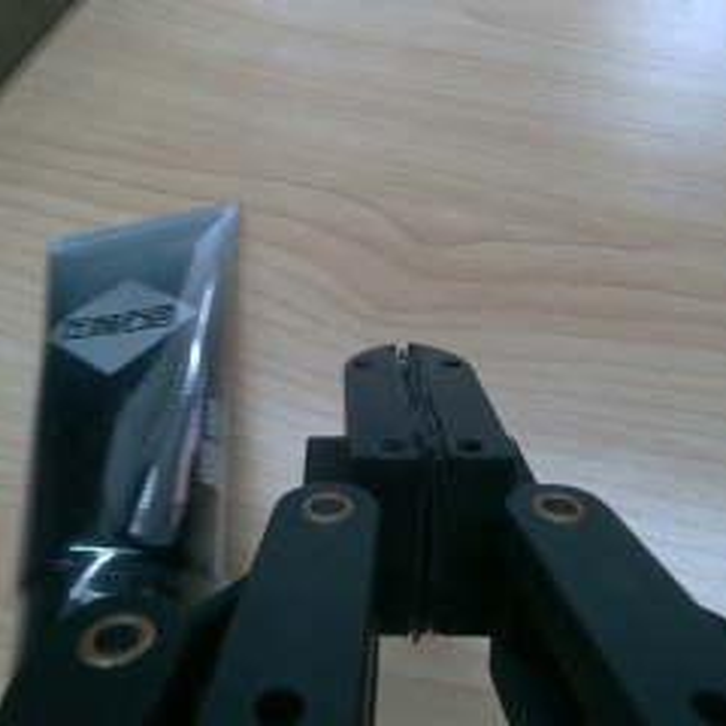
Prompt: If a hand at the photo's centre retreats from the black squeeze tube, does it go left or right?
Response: Right.

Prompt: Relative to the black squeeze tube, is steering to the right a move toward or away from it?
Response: Away from.

